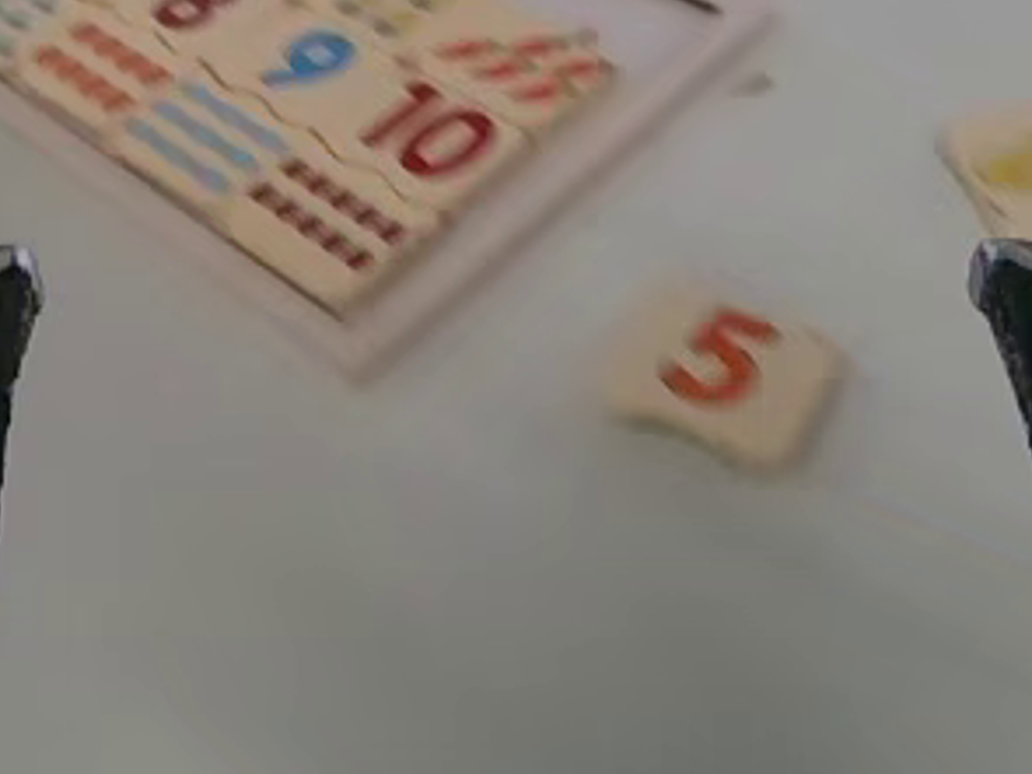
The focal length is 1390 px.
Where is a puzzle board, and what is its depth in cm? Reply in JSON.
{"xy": [316, 50], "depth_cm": 30.0}
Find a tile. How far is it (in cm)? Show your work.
Location: (729, 376)
Opposite edges: (621, 334), (818, 415)
Size in pixels = sqrt((818 - 621)^2 + (415 - 334)^2) = 213 px
Actual size: about 3.5 cm
Distance = focal length * actual size / size in pixels = 1390 * 3.5 / 213 = 22.8 cm
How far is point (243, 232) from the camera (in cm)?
26.3
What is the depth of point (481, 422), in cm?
23.0
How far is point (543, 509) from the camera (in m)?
0.217
